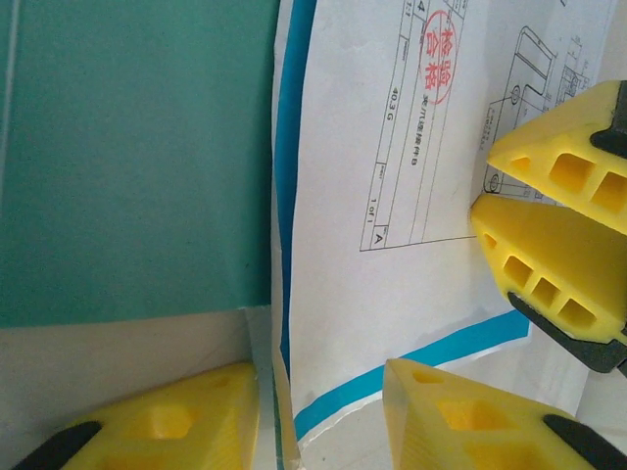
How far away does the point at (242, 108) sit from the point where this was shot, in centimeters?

About 7.6 cm.

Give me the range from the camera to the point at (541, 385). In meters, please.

About 0.306 m.

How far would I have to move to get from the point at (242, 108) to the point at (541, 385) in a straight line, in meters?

That's roughly 0.336 m.

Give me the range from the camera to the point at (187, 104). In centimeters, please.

Looks like 6.9 cm.

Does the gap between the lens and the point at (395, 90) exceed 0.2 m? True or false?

False.

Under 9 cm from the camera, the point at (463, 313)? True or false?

False.

